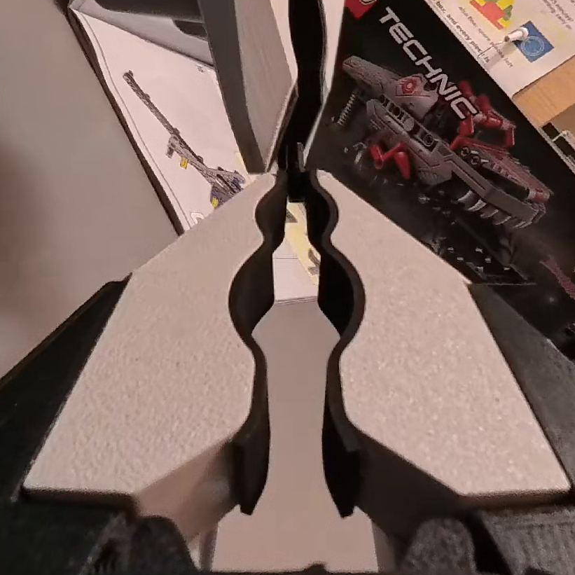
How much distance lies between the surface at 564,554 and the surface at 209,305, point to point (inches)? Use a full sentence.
Between the surface at 564,554 and the surface at 209,305, the distance is 2.2 inches.
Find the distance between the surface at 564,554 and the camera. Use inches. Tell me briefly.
The depth of the surface at 564,554 is 2.4 inches.
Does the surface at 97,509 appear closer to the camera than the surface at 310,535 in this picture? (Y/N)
Y
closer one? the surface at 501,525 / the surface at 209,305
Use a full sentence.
In this photo, of the surface at 501,525 and the surface at 209,305, the one closer to the camera is the surface at 501,525.
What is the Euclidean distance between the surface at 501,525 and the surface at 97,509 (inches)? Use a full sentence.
As the crow flies, the surface at 501,525 to the surface at 97,509 is 1.7 inches.
